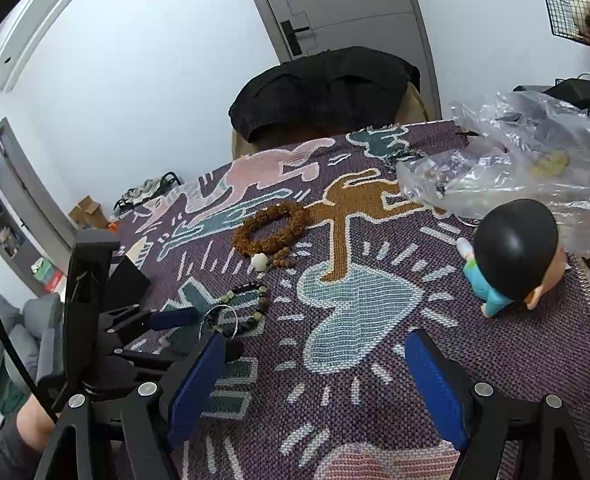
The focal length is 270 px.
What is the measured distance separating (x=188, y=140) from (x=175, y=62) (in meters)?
0.578

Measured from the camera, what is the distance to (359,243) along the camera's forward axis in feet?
0.880

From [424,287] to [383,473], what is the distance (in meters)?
0.146

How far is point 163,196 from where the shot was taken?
0.574 m

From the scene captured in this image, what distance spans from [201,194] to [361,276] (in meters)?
0.401

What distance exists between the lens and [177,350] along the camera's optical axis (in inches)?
9.77

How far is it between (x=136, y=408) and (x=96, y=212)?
2807mm

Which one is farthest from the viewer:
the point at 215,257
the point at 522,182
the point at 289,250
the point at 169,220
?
the point at 169,220

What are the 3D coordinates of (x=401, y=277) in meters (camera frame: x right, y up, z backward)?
(0.090, -0.031, -0.219)

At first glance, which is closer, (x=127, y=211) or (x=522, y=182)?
(x=522, y=182)

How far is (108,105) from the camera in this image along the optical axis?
1.511 meters

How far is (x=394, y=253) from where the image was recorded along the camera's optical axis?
0.242 meters

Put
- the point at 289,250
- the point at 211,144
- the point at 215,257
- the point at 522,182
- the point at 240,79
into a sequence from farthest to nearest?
the point at 211,144 > the point at 240,79 > the point at 215,257 > the point at 289,250 > the point at 522,182

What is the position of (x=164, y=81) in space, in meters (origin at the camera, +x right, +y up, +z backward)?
(-0.872, 1.061, -1.444)

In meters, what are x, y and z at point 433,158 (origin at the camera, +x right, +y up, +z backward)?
(0.156, 0.097, -0.275)

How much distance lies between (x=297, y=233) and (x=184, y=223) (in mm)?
260

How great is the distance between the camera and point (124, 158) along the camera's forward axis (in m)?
1.820

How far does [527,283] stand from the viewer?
0.110 metres

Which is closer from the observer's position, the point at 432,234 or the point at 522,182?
the point at 522,182

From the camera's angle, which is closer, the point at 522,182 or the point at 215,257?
the point at 522,182

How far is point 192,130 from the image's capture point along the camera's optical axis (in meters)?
1.691

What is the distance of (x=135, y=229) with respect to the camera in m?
0.559

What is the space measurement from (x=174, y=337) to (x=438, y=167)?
344 mm
